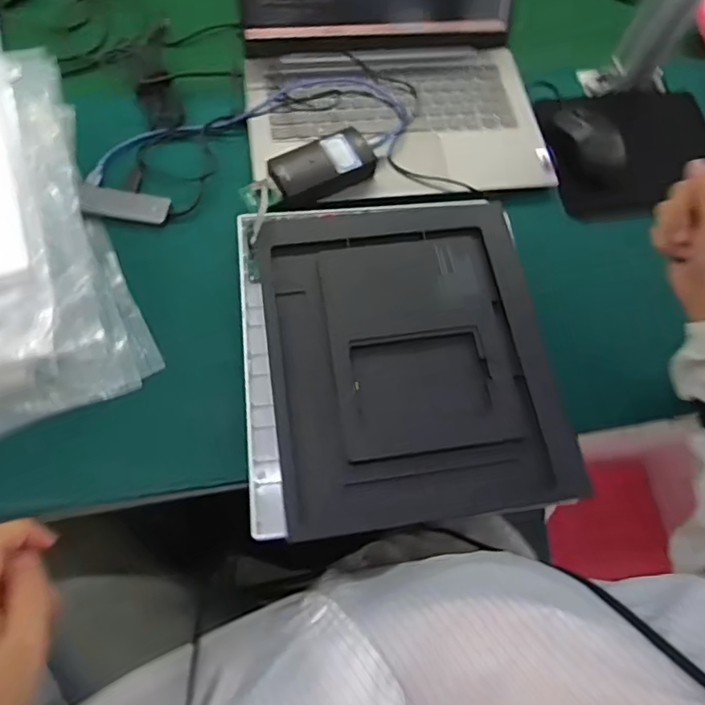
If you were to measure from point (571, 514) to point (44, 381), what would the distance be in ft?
3.353

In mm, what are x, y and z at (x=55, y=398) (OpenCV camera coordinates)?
(-258, 40, 496)

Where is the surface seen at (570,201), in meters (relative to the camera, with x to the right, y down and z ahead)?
(0.244, -0.169, 0.637)

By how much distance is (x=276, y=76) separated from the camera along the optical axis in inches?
26.09

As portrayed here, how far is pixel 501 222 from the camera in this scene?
581 mm

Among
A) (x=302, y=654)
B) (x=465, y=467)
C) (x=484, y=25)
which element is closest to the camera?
(x=302, y=654)

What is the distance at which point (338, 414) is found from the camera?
18.95 inches

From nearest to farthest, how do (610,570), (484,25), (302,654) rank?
1. (302,654)
2. (484,25)
3. (610,570)

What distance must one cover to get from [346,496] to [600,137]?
0.498 metres

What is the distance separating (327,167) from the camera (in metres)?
0.579

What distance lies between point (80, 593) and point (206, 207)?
426 millimetres

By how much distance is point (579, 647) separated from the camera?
0.883 feet

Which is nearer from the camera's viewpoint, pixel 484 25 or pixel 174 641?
pixel 174 641

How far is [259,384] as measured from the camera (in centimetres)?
51.0

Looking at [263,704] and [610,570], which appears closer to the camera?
[263,704]

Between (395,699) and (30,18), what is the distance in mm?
799

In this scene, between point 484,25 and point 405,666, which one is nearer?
point 405,666

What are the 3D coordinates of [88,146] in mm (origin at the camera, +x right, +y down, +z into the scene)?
(-280, -218, 604)

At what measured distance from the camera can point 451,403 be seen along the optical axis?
19.40 inches

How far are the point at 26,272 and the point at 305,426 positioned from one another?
246 mm

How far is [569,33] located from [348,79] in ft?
1.830

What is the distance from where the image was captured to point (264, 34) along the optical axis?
2.197 ft

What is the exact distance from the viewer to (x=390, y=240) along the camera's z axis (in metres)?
0.566
